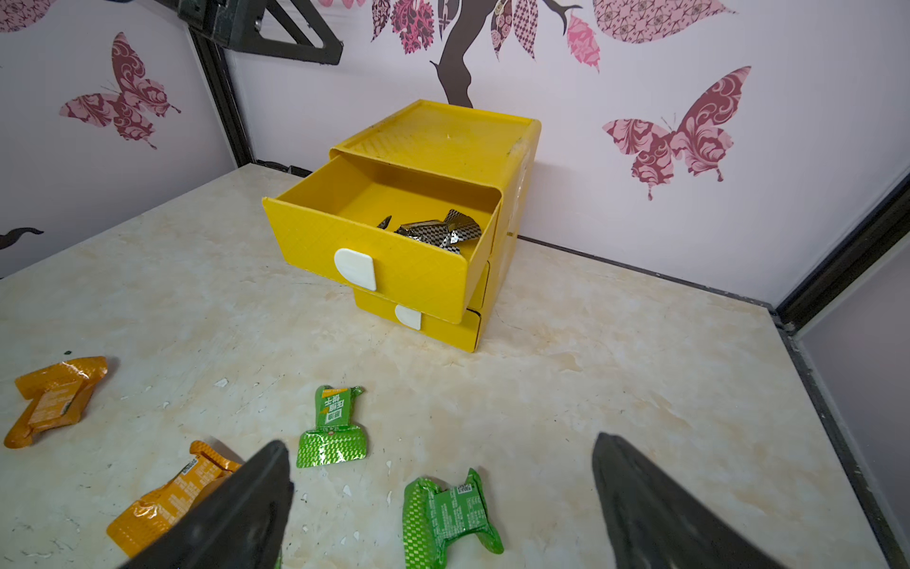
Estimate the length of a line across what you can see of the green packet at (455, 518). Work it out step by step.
Physical span ~ 7.5 cm
Edge pixels: (403, 528), (486, 513)
Span in pixels = sqrt((486 - 403)**2 + (528 - 513)**2) = 84 px
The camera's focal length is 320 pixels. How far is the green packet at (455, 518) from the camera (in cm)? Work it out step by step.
Depth = focal length * physical span / span in pixels = 320 * 7.5 / 84 = 28.6 cm
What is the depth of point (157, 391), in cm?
36.7
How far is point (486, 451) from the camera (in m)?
0.339
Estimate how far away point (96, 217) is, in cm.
61.3
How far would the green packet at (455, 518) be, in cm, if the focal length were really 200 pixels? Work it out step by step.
Depth = focal length * physical span / span in pixels = 200 * 7.5 / 84 = 17.9 cm
